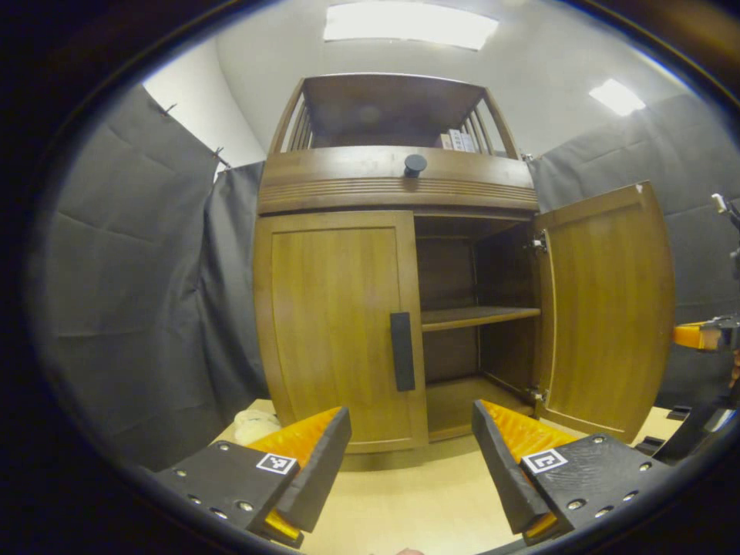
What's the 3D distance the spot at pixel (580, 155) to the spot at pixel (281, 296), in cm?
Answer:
~182.3 centimeters.
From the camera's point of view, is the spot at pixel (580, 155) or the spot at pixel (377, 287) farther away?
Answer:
The spot at pixel (580, 155).
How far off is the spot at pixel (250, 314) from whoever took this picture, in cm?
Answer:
~109.4 centimeters.
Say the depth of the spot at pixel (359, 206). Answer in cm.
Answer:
~45.0 centimeters.
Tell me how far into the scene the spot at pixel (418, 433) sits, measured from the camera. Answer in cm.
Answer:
~40.7 centimeters.
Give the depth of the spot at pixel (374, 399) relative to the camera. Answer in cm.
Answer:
~41.1 centimeters.
